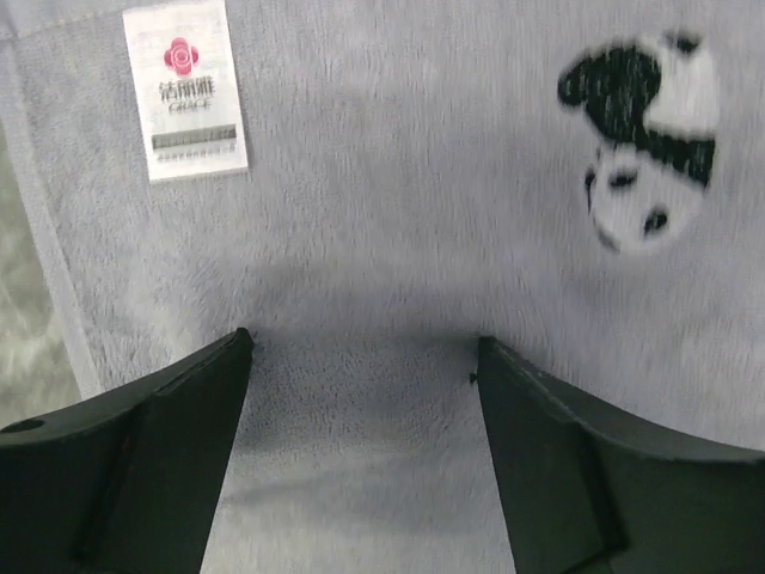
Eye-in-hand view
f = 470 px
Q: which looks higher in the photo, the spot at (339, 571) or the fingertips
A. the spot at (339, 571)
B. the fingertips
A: B
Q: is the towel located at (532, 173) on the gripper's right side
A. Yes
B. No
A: A
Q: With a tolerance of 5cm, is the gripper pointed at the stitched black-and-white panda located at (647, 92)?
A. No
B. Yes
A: A
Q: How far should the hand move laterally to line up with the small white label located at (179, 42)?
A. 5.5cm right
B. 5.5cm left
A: B
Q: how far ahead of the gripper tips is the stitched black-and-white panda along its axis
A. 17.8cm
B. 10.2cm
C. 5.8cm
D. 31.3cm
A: C
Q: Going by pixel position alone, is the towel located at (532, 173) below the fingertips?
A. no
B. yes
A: A
